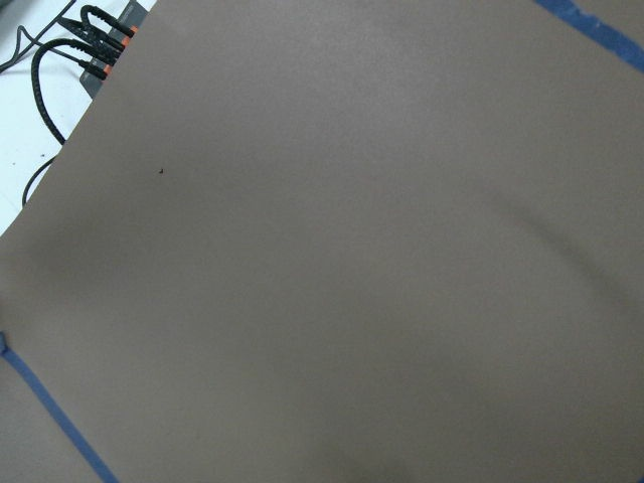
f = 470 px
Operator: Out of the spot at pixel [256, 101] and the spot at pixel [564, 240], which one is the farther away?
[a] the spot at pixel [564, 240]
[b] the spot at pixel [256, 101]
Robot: b
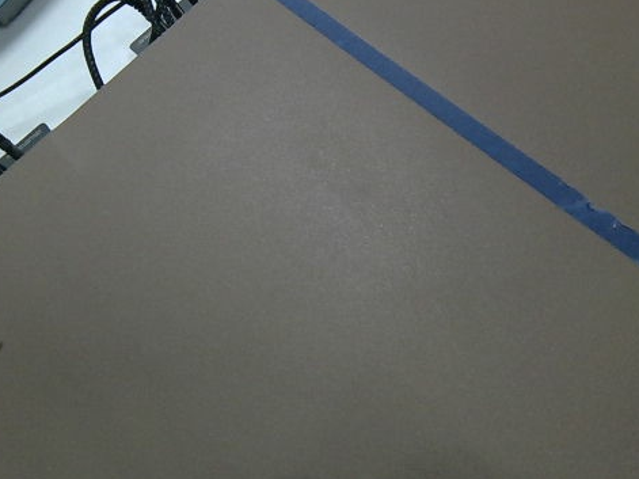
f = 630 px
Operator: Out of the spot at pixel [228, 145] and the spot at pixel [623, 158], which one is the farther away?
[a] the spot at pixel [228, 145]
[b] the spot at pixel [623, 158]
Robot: a
